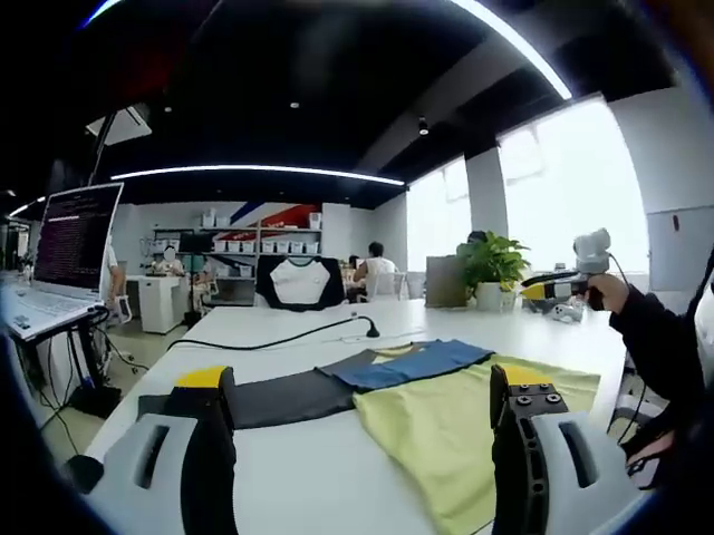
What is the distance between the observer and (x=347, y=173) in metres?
3.862

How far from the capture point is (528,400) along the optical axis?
2.42 inches

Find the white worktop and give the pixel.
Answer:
(301, 468)

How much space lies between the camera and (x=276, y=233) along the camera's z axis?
497.4cm

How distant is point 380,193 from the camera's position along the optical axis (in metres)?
5.315

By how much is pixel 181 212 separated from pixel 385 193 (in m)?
4.936

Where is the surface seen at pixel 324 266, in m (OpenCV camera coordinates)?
(-0.229, 0.012, 1.295)

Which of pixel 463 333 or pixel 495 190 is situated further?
pixel 495 190

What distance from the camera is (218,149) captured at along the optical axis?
3004 mm

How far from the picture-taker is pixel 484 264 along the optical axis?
933mm

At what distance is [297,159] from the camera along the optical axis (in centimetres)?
373.8

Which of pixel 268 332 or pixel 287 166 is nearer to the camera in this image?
pixel 268 332

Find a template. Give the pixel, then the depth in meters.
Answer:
[280, 391], 0.302 meters

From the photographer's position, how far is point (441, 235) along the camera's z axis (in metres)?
3.738

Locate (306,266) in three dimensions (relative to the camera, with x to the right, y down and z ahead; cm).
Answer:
(-32.4, 1.2, 126.0)

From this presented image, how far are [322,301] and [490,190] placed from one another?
8.694ft

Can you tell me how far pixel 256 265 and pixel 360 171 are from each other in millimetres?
2986

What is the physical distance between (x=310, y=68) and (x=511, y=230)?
2921 mm

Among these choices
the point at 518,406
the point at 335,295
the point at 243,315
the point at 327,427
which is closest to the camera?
the point at 518,406
